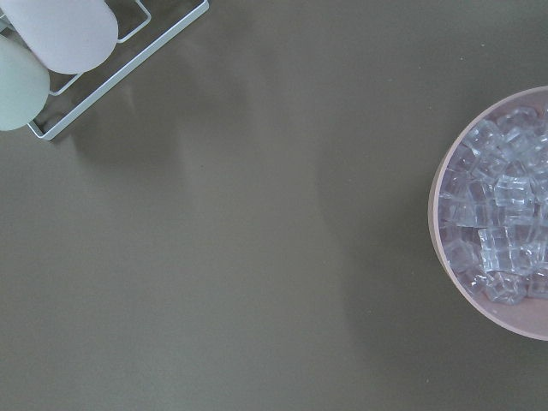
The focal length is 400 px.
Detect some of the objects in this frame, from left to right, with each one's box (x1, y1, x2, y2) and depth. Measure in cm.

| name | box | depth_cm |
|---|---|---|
| white cup | [0, 0, 118, 74] | 30.7 |
| white cup | [0, 35, 50, 131] | 32.0 |
| white metal rack | [0, 0, 209, 140] | 41.8 |
| pink bowl | [428, 86, 548, 341] | 33.8 |
| clear plastic ice cube | [440, 169, 468, 198] | 34.7 |
| clear plastic ice cube | [444, 239, 480, 272] | 34.3 |
| clear plastic ice cube | [448, 145, 478, 173] | 33.8 |
| clear plastic ice cube | [456, 265, 487, 295] | 34.4 |
| clear plastic ice cube | [462, 120, 503, 155] | 32.8 |
| clear plastic ice cube | [468, 180, 494, 203] | 34.9 |
| clear plastic ice cube | [470, 152, 509, 184] | 34.1 |
| clear plastic ice cube | [485, 271, 527, 305] | 35.6 |
| clear plastic ice cube | [494, 175, 533, 210] | 34.6 |
| clear plastic ice cube | [496, 106, 539, 134] | 33.2 |
| clear plastic ice cube | [499, 128, 537, 161] | 33.5 |

